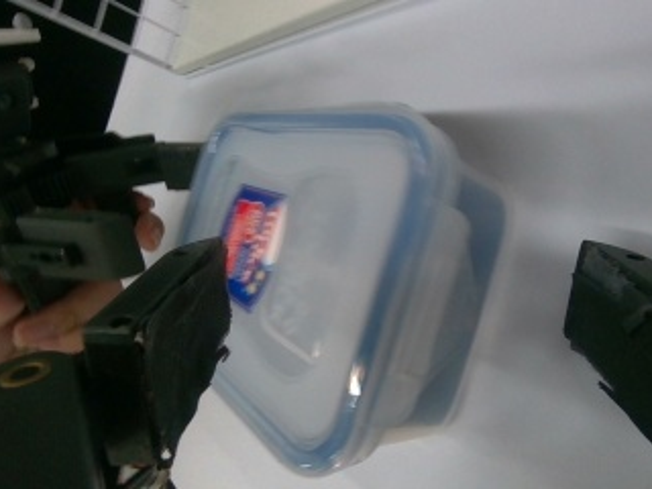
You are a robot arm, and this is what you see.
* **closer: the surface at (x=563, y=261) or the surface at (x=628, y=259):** the surface at (x=628, y=259)
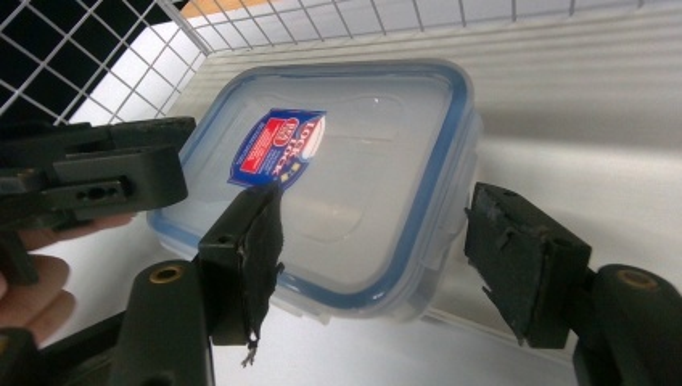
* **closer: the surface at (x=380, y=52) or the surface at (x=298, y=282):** the surface at (x=298, y=282)
